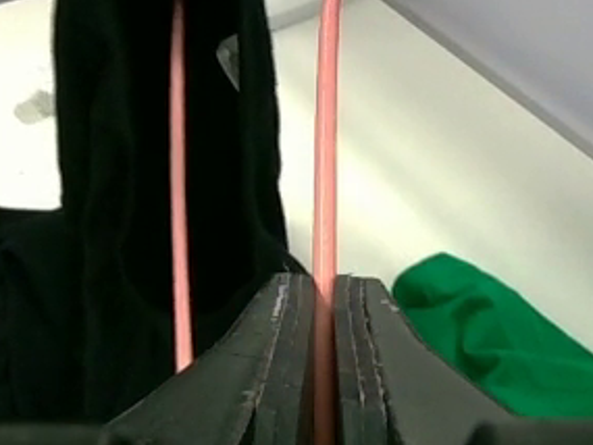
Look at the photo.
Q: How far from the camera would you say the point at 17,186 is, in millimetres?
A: Approx. 616 mm
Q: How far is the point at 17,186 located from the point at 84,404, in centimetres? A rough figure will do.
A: Approx. 23 cm
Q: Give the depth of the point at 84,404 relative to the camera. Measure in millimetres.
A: Approx. 450 mm
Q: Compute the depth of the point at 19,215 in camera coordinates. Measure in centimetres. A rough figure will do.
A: Approx. 56 cm
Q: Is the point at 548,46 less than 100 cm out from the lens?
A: Yep
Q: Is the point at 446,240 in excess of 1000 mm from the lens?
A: Nope
